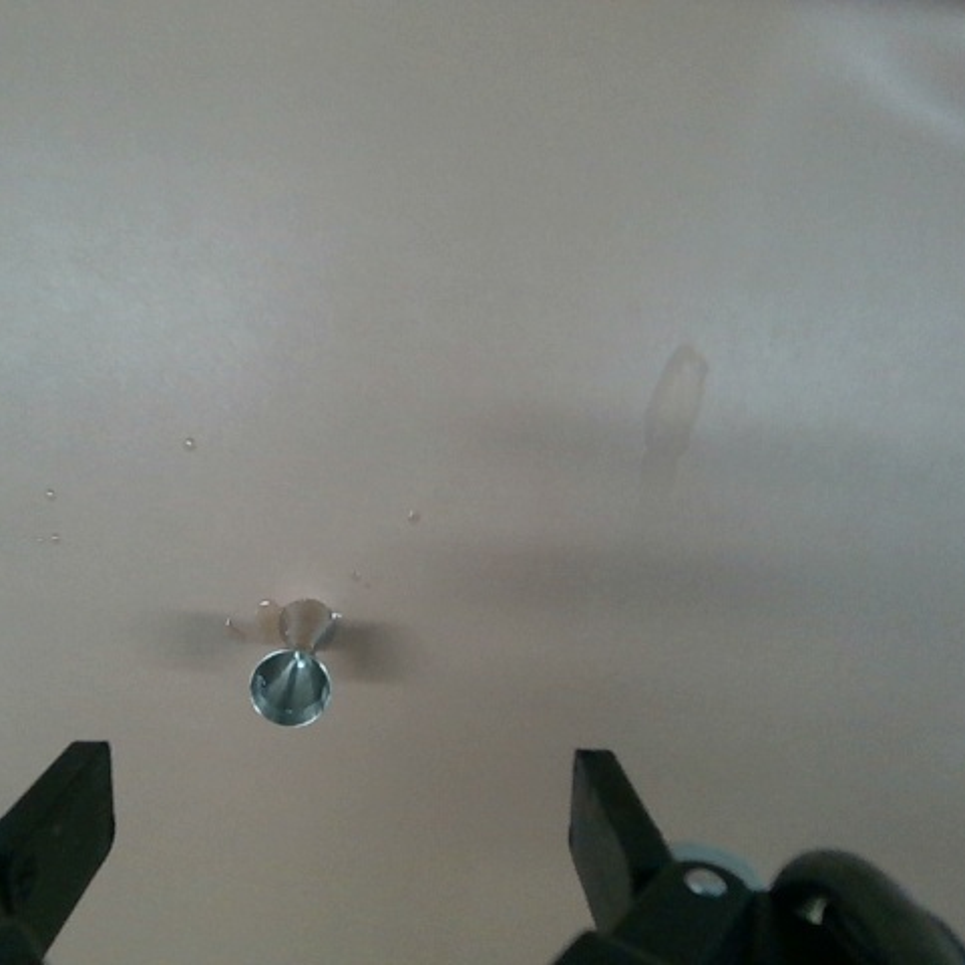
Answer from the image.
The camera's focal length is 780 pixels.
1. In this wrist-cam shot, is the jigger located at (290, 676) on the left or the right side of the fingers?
left
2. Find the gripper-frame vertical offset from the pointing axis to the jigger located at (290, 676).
down 0.075 m
